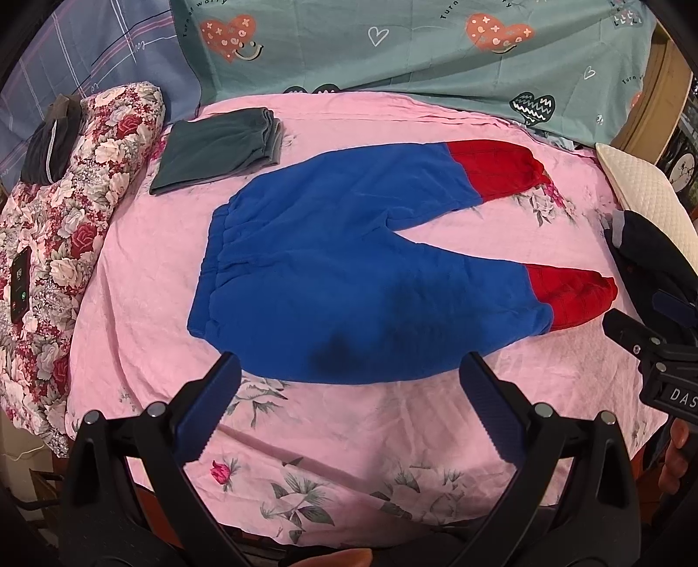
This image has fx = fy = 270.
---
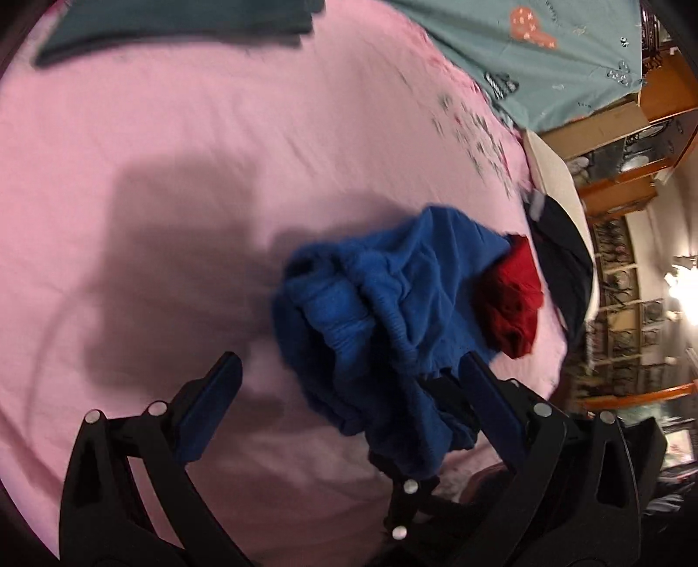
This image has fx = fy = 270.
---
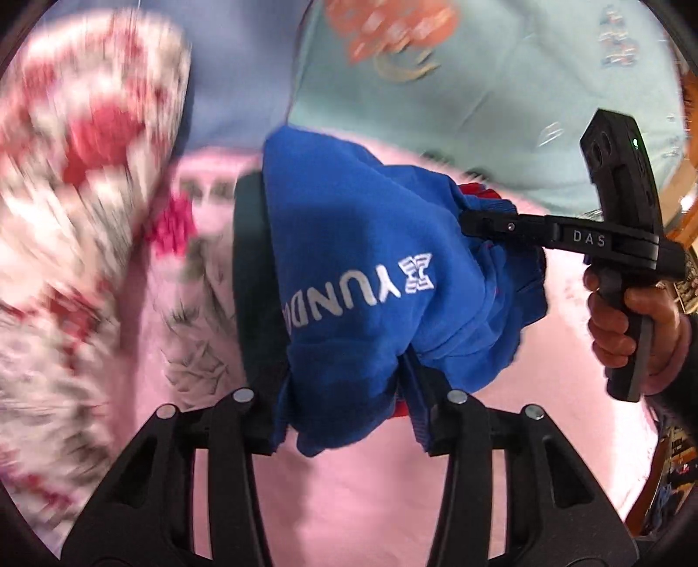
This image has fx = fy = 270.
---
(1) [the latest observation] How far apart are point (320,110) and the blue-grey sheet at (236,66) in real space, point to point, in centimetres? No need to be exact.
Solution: 14 cm
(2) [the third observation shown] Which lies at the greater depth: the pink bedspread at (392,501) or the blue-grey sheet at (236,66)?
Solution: the blue-grey sheet
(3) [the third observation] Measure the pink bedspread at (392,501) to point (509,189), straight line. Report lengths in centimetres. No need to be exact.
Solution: 46 cm
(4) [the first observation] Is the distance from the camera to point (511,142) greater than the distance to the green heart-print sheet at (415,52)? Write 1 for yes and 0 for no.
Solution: 1
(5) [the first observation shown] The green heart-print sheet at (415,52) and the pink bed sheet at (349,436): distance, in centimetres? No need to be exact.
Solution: 67 cm
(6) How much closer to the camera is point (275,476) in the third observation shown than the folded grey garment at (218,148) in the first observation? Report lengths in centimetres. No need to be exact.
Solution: 26 cm
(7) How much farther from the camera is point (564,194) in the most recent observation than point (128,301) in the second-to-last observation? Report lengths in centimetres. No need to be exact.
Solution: 31 cm
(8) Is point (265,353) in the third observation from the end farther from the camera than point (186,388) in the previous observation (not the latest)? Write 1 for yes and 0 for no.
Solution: 1
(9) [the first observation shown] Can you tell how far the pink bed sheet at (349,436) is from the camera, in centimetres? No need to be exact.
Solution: 24 cm
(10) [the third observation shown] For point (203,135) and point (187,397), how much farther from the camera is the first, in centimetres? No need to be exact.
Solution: 7 cm
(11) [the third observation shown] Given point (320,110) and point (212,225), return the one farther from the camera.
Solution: point (320,110)
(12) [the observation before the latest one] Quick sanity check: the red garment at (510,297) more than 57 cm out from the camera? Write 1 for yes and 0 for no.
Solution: 0
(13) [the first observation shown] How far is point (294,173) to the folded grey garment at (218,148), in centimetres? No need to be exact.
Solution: 16 cm
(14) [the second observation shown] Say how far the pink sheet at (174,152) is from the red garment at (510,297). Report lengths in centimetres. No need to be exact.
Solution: 32 cm
